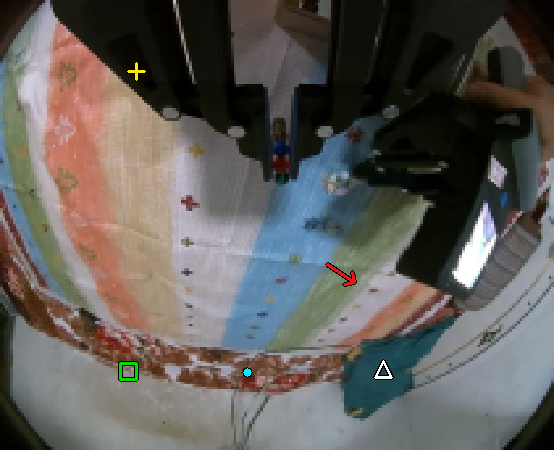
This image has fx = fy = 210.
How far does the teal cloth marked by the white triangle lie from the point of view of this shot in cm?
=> 60 cm
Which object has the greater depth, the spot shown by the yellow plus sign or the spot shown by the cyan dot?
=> The spot shown by the cyan dot
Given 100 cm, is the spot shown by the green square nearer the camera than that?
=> Yes
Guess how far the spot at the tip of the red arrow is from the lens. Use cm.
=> 34 cm
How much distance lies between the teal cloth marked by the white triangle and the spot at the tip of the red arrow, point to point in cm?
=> 60 cm
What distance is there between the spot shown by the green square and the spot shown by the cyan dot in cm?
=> 50 cm
